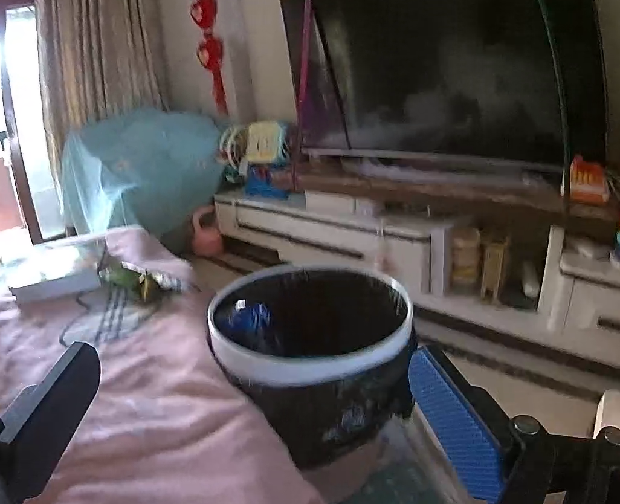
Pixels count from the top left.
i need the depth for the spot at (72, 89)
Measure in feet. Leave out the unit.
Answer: 6
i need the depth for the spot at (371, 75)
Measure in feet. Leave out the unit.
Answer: 4
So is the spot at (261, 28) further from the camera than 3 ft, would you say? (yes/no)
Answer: Yes
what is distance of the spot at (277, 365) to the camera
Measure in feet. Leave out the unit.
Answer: 1
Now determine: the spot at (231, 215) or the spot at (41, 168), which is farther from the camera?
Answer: spot at (41, 168)
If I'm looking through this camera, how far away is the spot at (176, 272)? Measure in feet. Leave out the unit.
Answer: 2
